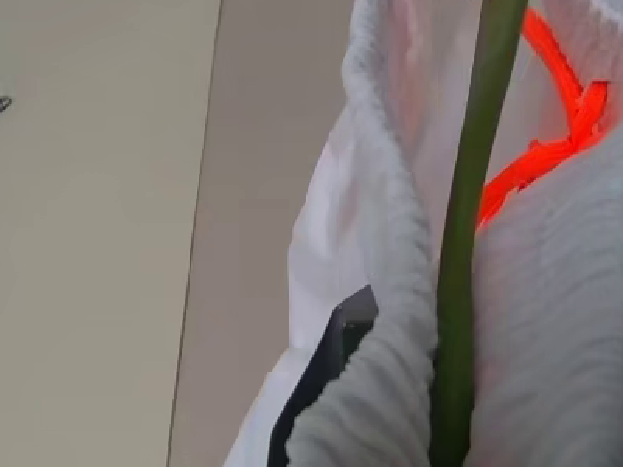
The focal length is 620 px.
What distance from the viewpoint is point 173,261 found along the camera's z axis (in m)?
0.304

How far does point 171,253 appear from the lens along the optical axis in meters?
0.307

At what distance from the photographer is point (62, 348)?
0.313 metres

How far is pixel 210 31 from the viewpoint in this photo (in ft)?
1.329

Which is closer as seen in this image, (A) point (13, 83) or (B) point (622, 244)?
(B) point (622, 244)

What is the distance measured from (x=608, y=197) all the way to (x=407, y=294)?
0.083ft

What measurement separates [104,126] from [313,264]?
0.248 metres

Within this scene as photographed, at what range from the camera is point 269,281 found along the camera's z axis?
0.268 meters

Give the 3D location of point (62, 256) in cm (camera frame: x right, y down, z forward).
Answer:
(-14.0, 1.4, 35.2)

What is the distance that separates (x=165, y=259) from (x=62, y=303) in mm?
70

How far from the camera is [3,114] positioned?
1.564 feet

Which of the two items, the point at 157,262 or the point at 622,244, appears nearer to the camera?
the point at 622,244

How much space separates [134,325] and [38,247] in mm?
111

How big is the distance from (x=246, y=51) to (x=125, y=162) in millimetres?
97

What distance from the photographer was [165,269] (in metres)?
0.303

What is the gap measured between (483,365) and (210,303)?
216mm

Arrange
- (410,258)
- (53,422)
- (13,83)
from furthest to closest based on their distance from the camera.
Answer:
(13,83)
(53,422)
(410,258)

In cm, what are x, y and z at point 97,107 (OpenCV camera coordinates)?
(-14.2, -8.3, 42.0)

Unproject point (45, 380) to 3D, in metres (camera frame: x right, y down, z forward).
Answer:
(-0.133, 0.074, 0.308)

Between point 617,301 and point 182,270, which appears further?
point 182,270

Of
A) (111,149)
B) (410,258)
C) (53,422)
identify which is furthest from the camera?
(111,149)

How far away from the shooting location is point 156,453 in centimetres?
25.1

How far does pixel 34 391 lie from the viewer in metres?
0.307
